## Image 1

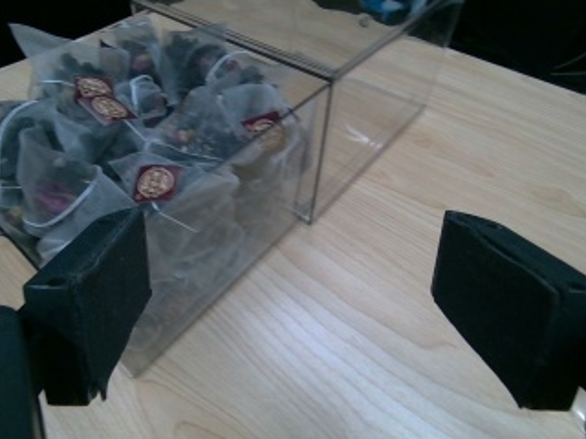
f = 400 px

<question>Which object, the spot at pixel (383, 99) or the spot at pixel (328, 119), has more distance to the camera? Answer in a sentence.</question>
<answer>From the camera's viewpoint, the farther of the spot at pixel (383, 99) and the spot at pixel (328, 119) is the spot at pixel (383, 99).</answer>
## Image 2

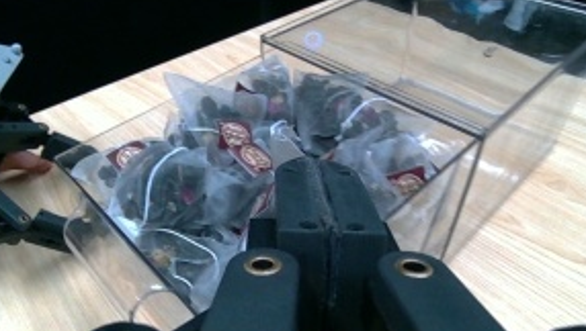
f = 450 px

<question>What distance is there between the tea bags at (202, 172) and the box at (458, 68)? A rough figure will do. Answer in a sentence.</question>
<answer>As the crow flies, the tea bags at (202, 172) to the box at (458, 68) is 307 millimetres.</answer>
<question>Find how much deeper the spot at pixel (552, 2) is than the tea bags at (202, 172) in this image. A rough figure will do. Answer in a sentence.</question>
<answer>The extra depth of the spot at pixel (552, 2) over the tea bags at (202, 172) is 129 millimetres.</answer>
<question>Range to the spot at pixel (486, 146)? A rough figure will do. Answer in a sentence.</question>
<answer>From where the picture was taken, the spot at pixel (486, 146) is about 225 millimetres away.</answer>
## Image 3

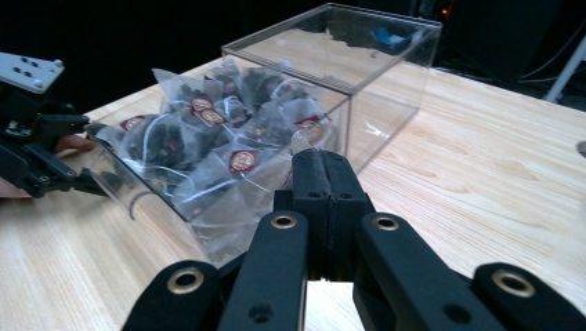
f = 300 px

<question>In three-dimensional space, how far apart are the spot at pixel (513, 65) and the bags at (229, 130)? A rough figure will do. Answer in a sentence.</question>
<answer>In the real scene, the spot at pixel (513, 65) and the bags at (229, 130) are separated by 1680 millimetres, point to point.</answer>
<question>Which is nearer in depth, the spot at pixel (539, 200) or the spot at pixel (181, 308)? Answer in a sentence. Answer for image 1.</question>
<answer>Weighing the spot at pixel (539, 200) against the spot at pixel (181, 308) for camera distance, the nearer is the spot at pixel (181, 308).</answer>
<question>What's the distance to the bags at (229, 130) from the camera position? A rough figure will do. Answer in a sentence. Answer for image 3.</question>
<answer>The distance between the lens and the bags at (229, 130) is 232 millimetres.</answer>
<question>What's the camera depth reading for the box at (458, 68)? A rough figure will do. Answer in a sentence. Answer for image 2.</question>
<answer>Measured from the camera, the box at (458, 68) is 426 millimetres away.</answer>
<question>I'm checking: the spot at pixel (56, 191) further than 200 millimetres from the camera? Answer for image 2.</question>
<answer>yes</answer>
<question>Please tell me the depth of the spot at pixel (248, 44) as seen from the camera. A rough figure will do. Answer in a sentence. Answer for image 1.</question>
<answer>The spot at pixel (248, 44) is at a depth of 217 millimetres.</answer>
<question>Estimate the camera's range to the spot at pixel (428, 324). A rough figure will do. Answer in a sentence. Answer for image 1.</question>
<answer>The picture puts the spot at pixel (428, 324) at a depth of 236 millimetres.</answer>
